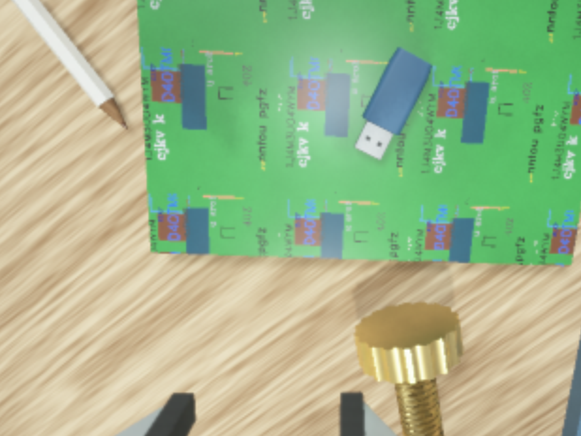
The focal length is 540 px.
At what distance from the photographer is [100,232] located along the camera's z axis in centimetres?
26.0

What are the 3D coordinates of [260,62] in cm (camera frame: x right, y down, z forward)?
(-1.1, -6.1, 22.3)

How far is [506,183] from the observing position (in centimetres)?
22.7

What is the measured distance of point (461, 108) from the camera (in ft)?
0.727

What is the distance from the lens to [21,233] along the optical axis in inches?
10.34

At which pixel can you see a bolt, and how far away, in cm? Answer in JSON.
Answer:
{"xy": [410, 358], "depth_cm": 21.5}

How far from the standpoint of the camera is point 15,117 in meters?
0.251

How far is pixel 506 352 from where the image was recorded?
0.263 m

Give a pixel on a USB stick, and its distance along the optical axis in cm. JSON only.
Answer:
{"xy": [392, 102], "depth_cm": 21.5}

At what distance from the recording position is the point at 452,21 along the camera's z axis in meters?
0.215

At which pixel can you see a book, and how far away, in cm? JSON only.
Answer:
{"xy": [309, 66], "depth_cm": 22.2}

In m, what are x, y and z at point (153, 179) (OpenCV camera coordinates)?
(-0.056, -0.016, 0.237)

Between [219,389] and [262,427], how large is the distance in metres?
0.031

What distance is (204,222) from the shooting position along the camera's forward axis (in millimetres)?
240
